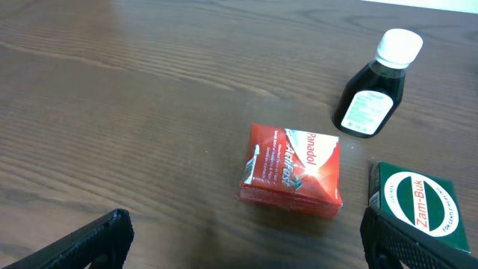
Please tell me how long the dark bottle is. Reply in plain English.
11.2 cm, roughly.

I'm curious how wide the dark bottle is. Reply in plain English.
Probably around 4.5 cm.

How broad is the white cap? Reply in plain English.
3.0 cm or so.

Set the gripper width for the squat red cardboard box @ (289, 180): how wide is it? Reply in plain English.
Looks like 7.9 cm.

Depth of the dark bottle from the viewer? Reply in plain English.
I'd estimate 23.1 cm.

